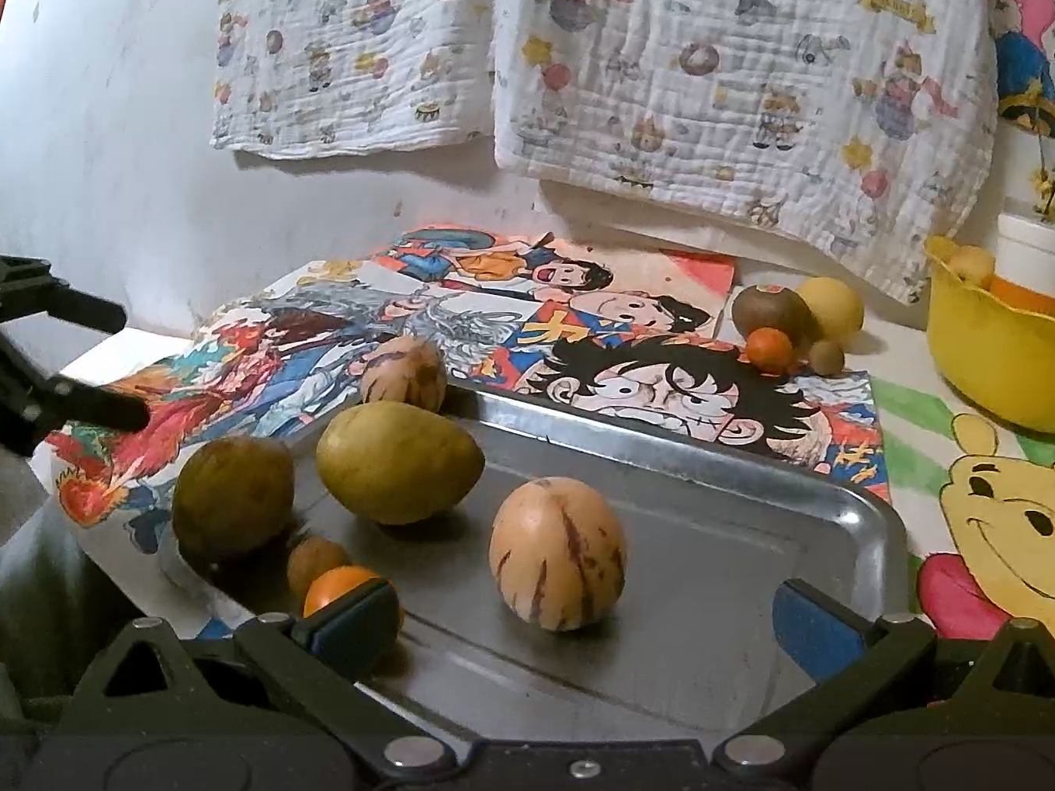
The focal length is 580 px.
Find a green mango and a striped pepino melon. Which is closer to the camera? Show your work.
Green mango: at (399, 463), depth ≈ 22.3 cm
Striped pepino melon: at (558, 554), depth ≈ 18.4 cm
Comparison: 18.4 < 22.3
Closer: striped pepino melon
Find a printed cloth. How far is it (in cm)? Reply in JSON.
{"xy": [696, 81], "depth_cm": 44.3}
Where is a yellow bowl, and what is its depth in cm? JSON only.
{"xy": [1022, 368], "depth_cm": 31.6}
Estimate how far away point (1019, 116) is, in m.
0.352
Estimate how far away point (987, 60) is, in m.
0.320
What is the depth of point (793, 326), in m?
0.408
